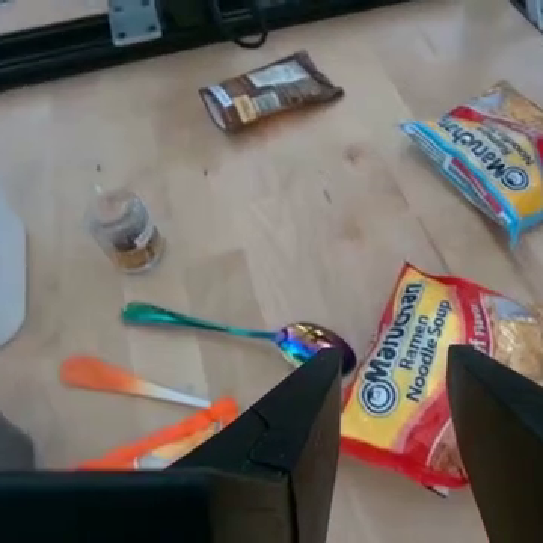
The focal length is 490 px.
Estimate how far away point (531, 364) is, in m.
0.283
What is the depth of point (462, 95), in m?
0.475
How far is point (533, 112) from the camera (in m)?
0.402
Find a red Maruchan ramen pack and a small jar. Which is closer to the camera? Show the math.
Red Maruchan ramen pack: pixel (447, 311), depth ≈ 30.2 cm
Small jar: pixel (124, 231), depth ≈ 33.8 cm
Comparison: 30.2 < 33.8
Answer: red Maruchan ramen pack
